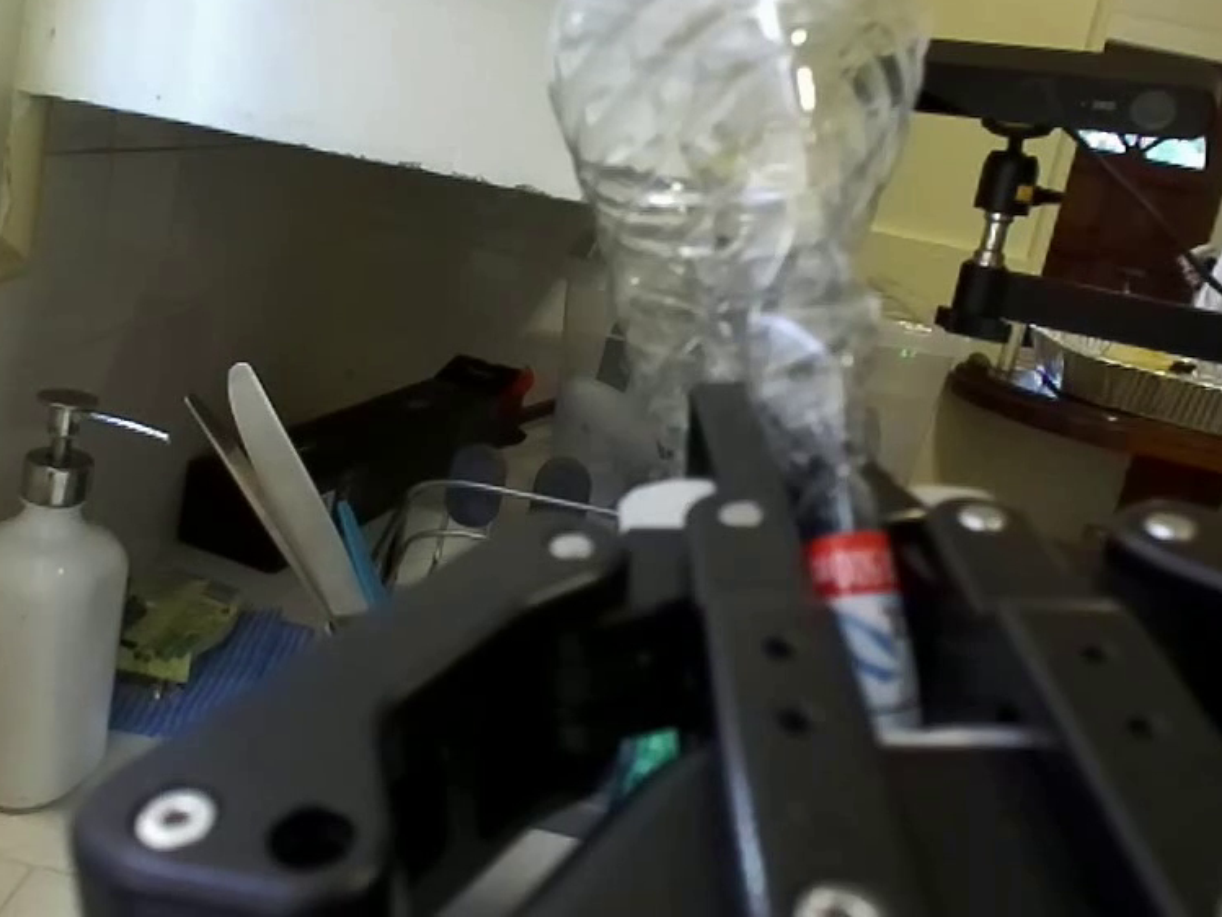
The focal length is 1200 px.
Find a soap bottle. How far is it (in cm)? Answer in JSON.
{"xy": [43, 596], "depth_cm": 57.8}
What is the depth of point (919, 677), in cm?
12.4
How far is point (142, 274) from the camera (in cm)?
78.9
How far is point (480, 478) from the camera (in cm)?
87.3
